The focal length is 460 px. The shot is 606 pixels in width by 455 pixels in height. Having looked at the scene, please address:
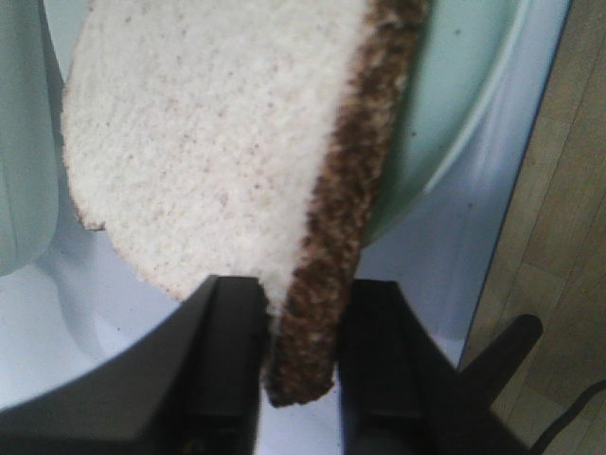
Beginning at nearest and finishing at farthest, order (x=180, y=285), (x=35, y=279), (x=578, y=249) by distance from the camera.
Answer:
(x=180, y=285) < (x=35, y=279) < (x=578, y=249)

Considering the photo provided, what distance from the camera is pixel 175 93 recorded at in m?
0.137

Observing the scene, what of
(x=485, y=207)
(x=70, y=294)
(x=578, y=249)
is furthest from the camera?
(x=578, y=249)

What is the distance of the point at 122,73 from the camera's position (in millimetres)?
154

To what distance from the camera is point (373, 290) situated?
0.346 ft

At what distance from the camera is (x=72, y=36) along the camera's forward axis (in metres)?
0.187

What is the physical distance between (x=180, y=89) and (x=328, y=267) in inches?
2.86

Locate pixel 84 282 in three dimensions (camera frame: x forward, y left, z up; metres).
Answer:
(0.275, 0.129, -0.044)

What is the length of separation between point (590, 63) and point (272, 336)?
2.837ft

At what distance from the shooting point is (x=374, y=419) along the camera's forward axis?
0.074m

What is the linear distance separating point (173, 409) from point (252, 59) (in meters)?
0.082

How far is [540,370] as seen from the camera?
934 millimetres

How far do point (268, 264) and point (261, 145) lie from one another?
30mm

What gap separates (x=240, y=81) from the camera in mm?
120

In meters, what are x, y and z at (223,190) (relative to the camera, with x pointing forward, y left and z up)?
(0.126, 0.022, 0.004)

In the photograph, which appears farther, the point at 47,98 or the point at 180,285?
the point at 47,98

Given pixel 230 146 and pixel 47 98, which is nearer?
pixel 230 146

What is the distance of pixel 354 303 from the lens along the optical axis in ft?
0.330

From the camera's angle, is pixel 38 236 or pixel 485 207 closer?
pixel 485 207

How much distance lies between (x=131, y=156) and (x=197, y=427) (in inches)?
3.93

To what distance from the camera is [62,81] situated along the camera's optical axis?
22.3cm

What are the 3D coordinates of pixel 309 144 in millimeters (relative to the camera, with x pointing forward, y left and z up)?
(105, -1, 14)

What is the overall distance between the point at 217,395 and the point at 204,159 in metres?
0.070
